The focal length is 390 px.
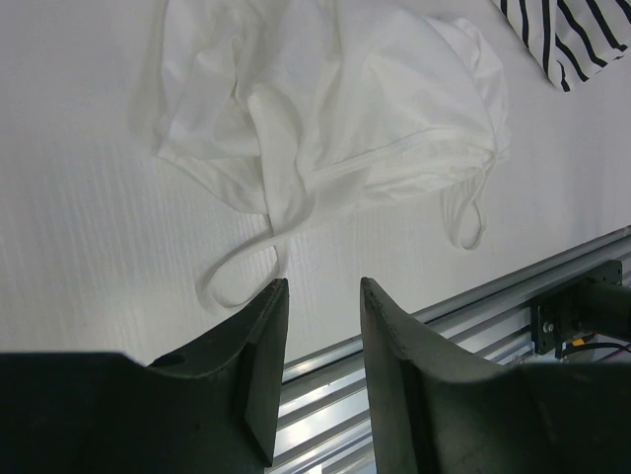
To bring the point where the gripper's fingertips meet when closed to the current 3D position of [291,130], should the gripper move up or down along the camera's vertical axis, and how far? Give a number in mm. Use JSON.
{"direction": "up", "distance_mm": 82}

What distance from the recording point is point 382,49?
0.812 ft

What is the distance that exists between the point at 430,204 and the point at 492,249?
0.103 metres

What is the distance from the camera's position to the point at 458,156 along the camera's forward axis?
308 mm

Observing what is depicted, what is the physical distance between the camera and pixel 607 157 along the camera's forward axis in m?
0.487

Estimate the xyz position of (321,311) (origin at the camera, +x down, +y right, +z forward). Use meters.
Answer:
(0.056, 0.001, 0.292)

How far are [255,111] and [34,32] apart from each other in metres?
0.111

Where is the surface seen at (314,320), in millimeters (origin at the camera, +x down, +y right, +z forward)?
(62, -5, 289)

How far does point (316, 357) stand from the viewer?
11.64 inches

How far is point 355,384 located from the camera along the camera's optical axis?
0.318 meters

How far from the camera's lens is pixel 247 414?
0.229 feet

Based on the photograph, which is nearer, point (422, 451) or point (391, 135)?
point (422, 451)

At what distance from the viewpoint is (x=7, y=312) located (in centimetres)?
19.3

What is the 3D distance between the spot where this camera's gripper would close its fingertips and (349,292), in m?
0.156

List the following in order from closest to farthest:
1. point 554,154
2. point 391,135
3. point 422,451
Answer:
point 422,451 → point 391,135 → point 554,154

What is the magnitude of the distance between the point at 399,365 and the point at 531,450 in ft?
0.124

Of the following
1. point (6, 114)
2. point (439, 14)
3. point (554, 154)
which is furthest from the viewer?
point (554, 154)

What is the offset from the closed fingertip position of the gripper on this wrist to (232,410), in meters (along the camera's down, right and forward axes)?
(0.008, -0.015, -0.088)

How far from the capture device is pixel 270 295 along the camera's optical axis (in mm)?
120

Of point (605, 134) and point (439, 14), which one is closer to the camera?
point (439, 14)

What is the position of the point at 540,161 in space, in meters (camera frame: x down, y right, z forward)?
(-0.082, 0.238, 0.412)

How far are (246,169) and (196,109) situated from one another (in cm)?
5.2

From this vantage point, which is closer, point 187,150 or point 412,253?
point 187,150

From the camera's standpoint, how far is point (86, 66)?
0.647ft

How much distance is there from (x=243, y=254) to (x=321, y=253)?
0.061 meters

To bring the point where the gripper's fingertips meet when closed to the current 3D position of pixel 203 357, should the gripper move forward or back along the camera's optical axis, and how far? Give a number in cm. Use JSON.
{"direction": "back", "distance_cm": 7.7}

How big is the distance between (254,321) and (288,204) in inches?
6.55
